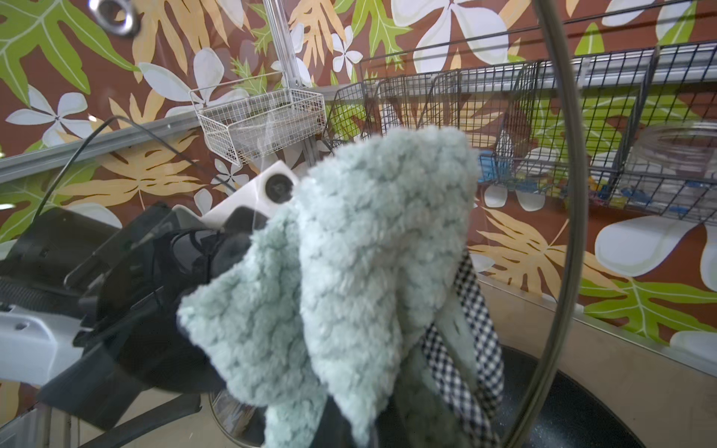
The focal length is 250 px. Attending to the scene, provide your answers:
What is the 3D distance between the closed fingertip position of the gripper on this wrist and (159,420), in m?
0.426

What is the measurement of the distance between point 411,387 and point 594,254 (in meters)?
0.532

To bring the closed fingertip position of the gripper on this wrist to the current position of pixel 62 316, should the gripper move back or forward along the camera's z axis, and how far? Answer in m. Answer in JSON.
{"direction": "forward", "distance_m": 0.106}

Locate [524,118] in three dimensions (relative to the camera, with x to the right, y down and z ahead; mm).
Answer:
(273, -159, 411)

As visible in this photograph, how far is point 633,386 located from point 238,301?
569 millimetres

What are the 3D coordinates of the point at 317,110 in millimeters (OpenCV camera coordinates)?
(-101, -270, 648)

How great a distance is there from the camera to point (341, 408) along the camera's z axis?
64mm

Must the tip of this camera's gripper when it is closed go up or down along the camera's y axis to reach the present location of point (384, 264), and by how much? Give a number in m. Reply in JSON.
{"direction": "up", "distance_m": 0.040}

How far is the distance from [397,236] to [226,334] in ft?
0.170

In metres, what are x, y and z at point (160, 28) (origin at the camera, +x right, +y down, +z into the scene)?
(-0.404, -0.373, 0.515)

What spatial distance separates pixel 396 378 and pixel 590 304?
59.6 centimetres

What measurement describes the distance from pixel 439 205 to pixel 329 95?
26.04 inches

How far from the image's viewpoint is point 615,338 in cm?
42.5

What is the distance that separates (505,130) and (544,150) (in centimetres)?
6.9

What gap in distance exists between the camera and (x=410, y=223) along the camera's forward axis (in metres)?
0.068

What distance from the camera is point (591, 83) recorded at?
0.318 metres

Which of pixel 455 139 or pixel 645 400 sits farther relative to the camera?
pixel 645 400

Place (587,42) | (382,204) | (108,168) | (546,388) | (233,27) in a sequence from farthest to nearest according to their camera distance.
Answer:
(233,27)
(108,168)
(587,42)
(546,388)
(382,204)

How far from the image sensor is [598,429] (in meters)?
0.285

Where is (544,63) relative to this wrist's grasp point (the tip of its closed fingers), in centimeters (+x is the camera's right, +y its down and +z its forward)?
(25.4, -25.3, 24.6)

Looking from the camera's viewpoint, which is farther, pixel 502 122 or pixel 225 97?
pixel 225 97

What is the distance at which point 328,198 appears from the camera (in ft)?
0.215

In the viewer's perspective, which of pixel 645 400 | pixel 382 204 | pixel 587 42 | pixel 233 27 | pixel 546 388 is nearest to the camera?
pixel 382 204

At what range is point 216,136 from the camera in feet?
1.823

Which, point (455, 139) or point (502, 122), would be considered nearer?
point (455, 139)

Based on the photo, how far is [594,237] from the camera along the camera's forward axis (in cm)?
42.3

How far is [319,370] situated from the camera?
68 mm
